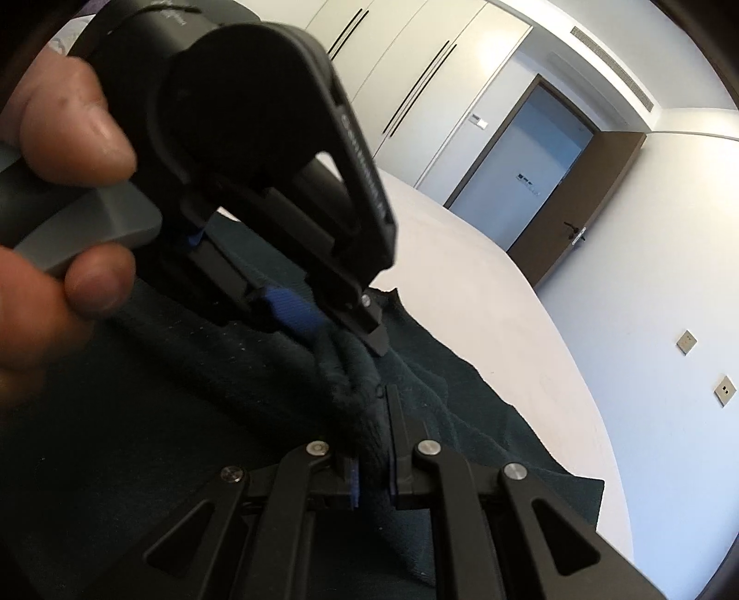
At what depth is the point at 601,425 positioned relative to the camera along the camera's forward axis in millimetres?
364

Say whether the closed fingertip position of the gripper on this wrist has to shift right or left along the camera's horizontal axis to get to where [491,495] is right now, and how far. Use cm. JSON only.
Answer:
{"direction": "right", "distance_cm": 3.1}

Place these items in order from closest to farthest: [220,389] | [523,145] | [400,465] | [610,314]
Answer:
[400,465], [220,389], [610,314], [523,145]

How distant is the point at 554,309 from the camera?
67.45 inches

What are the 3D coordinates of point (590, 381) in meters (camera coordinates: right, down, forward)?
(1.133, 0.314, 1.122)

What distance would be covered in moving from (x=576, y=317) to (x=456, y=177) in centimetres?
161.7

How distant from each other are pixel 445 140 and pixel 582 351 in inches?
70.26

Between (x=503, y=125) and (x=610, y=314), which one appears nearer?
(x=610, y=314)

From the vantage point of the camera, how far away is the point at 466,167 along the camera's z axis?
222.7cm

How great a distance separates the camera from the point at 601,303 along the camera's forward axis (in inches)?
50.69

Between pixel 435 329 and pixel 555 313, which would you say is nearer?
pixel 435 329

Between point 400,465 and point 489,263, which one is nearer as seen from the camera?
point 400,465

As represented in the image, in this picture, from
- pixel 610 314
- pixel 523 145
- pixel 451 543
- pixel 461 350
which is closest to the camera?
pixel 451 543

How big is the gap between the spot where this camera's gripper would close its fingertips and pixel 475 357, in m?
0.21

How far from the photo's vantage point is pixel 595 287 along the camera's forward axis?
1.40 m

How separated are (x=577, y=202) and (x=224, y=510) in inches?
105.67

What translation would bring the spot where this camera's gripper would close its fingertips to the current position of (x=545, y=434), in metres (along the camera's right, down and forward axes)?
(0.196, 0.092, 0.130)

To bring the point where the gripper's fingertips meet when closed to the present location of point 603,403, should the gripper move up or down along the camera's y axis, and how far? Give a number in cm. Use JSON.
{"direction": "down", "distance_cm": 35.3}

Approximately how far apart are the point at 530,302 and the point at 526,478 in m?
0.76

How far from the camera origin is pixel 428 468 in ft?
0.23

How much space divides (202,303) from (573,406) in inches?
19.29

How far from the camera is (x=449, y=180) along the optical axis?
2301 mm

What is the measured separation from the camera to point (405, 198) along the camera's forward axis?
0.90 metres

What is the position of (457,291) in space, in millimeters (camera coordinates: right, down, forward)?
(138, -48, 439)

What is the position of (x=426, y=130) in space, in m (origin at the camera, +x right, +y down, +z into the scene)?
(0.432, -1.471, 1.812)

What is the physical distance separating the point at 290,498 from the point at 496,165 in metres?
3.60

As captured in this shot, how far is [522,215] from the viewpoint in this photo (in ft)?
9.90
